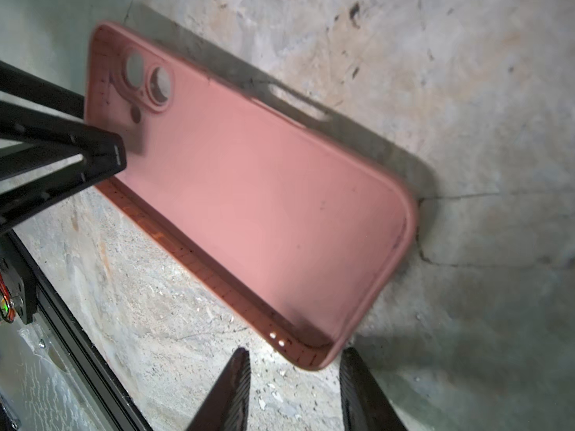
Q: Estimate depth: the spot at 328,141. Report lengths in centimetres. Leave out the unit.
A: 7.8
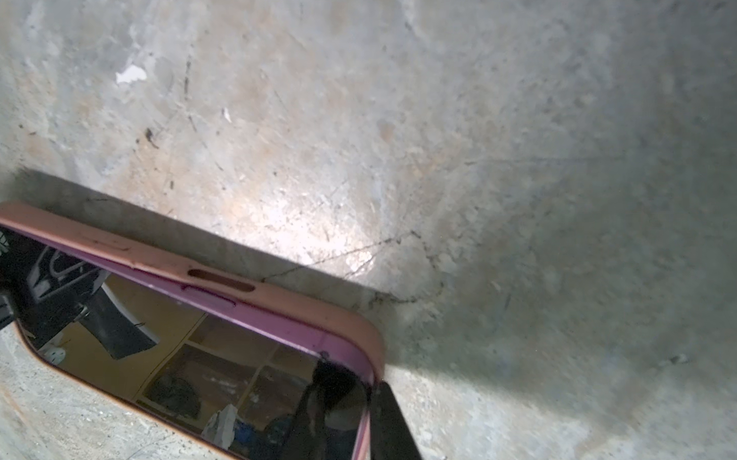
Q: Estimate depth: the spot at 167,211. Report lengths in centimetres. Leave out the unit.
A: 10.7
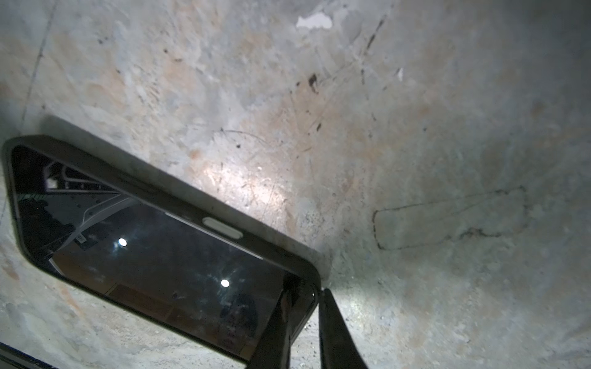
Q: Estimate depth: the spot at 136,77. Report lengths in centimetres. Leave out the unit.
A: 8.1
